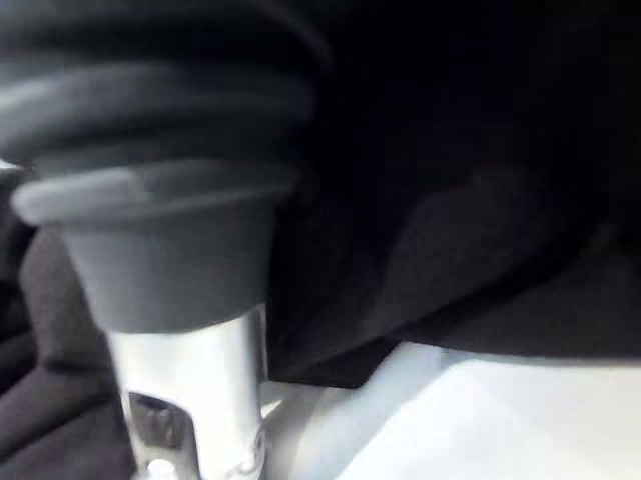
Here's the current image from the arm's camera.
distance from camera to the spot at pixel (487, 451)?

2.7 inches

Estimate depth: the spot at pixel (170, 289).

1.9 inches

Find the distance between the spot at pixel (362, 454) and the camera.

2.6 inches

Depth to the spot at pixel (310, 118), please.

2.0 inches

How far do you reckon the spot at pixel (487, 451) is from the spot at pixel (161, 323)?

2.9 inches

